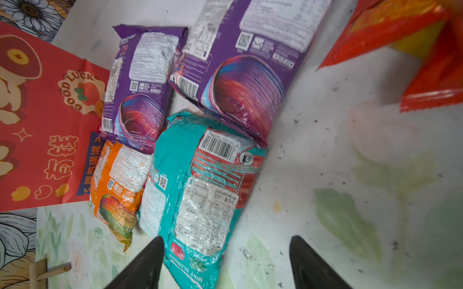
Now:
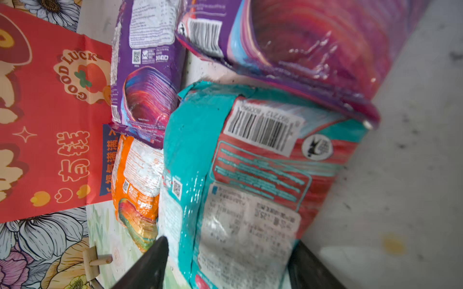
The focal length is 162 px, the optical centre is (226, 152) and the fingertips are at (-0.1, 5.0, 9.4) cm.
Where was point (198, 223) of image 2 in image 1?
[178, 203]
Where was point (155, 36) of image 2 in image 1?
[151, 75]
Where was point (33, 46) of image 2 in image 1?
[43, 65]
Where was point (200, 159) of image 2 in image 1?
[182, 162]
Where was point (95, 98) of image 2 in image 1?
[88, 110]
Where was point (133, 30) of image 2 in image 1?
[133, 67]
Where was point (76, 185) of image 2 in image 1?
[56, 183]
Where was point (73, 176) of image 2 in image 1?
[57, 174]
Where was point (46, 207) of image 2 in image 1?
[24, 202]
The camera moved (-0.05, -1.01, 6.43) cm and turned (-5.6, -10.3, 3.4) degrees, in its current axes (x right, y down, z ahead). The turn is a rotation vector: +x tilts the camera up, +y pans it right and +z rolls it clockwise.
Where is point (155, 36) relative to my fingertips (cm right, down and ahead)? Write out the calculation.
Same point in image 1: (151, 75)
Lens distortion: small
With the camera's turn undone = (151, 75) rotated by (5.6, 10.3, -3.4) degrees = (177, 64)
Parallax in y = 64 − 36 = 28 px
Pixels from centre = 64 − 152 = -88 px
Depth = (focal length × move down − pixels from centre × move ahead) / parallax = (162 × (-1.01) − (-88) × 6.43) / 28 = (-163.62 − (-565.84)) / 28 = 402.22 / 28 = 14.4 cm
Right of the camera ≈ -6.3 cm
Down from the camera ≈ -9.7 cm
Offset = (right, down, depth) − fingertips = (-6.3, -9.7, 14.4) − (-0.1, 5.0, 9.4) = (-6.2, -14.7, 5.0) cm
Would closing now pinch that exact spot? no
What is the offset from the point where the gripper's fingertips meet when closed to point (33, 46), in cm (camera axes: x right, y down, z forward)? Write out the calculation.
Same point in image 1: (43, 65)
Lens distortion: small
With the camera's turn undone = (43, 65) rotated by (5.6, 10.3, -3.4) degrees = (87, 69)
Parallax in x = 87 − 33 = 54 px
Pixels from centre = 87 − 226 = -139 px
Depth = (focal length × move right − pixels from centre × move ahead) / parallax = (162 × (-0.05) − (-139) × 6.43) / 54 = (-8.1 − (-893.77)) / 54 = 885.67 / 54 = 16.4 cm
Right of the camera ≈ -19.5 cm
Down from the camera ≈ -10.2 cm
Offset = (right, down, depth) − fingertips = (-19.5, -10.2, 16.4) − (-0.1, 5.0, 9.4) = (-19.4, -15.2, 7.0) cm
Would closing now pinch that exact spot? no
